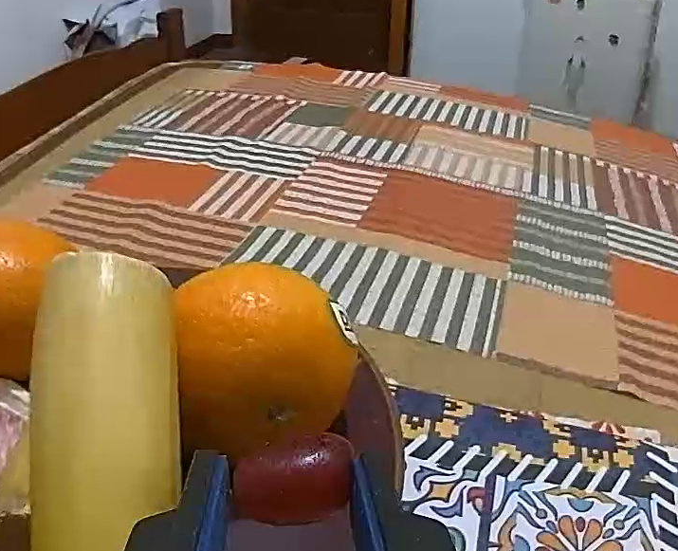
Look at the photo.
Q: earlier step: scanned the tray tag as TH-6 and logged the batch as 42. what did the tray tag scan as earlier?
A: it scanned as TH-6
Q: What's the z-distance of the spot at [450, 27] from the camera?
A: 185.1 centimeters
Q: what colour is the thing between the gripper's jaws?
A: red
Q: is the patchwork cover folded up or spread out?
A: it's spread out flat across the bed.
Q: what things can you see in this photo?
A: there are two oranges, a pale yellow cylinder-like thing, a small dark red oval thing, a dark plate or bowl, a bed with a patchwork cover and a colourful patterned cloth.
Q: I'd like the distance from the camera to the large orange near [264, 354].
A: 15.2 centimeters
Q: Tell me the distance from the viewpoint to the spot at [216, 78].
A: 115.4 centimeters
